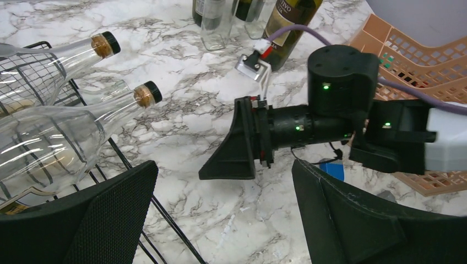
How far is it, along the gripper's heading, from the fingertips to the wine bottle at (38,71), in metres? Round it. Approximately 0.17 m.
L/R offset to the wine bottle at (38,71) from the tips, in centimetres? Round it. For the wine bottle at (38,71): 24 cm to the left.
